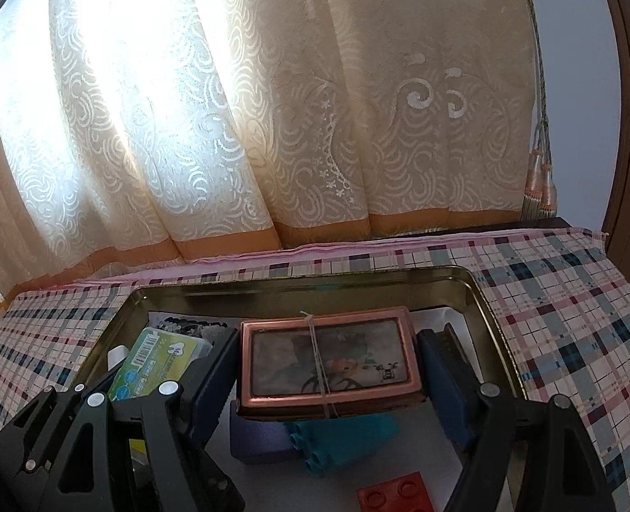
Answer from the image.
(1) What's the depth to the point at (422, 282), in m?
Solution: around 0.185 m
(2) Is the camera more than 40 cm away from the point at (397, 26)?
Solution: no
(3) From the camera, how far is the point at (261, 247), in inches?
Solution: around 12.9 in
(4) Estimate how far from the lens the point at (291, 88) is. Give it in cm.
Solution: around 21.9 cm
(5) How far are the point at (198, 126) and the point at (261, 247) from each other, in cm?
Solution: around 15.9 cm
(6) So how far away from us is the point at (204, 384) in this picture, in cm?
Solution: around 7.7 cm
